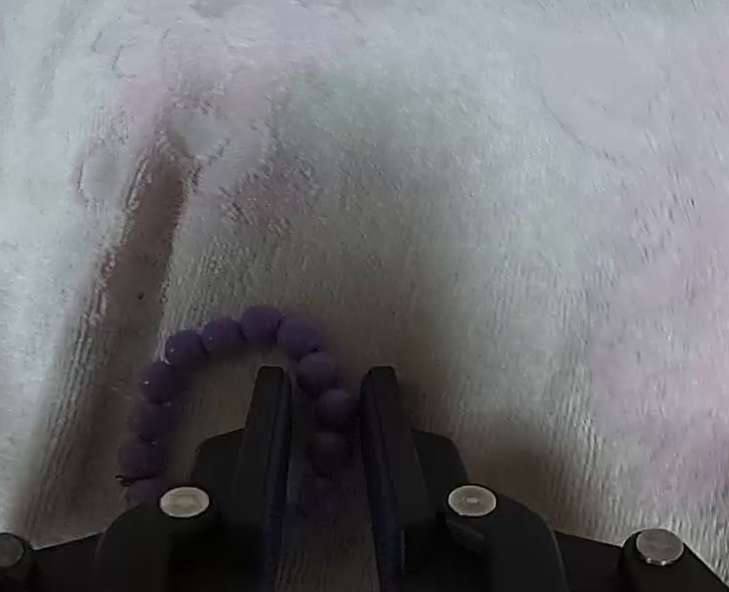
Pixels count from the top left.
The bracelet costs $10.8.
### Does the white towel @ [507, 21] sit beyond the 230 millimetres mark from the camera? Reply YES or NO.
NO

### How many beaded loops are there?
Just one.

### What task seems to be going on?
The gripper seems to be picking up a purple beaded bracelet from a soft, pale cloth.

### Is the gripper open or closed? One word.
Open

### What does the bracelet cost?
The bracelet costs $10.8.

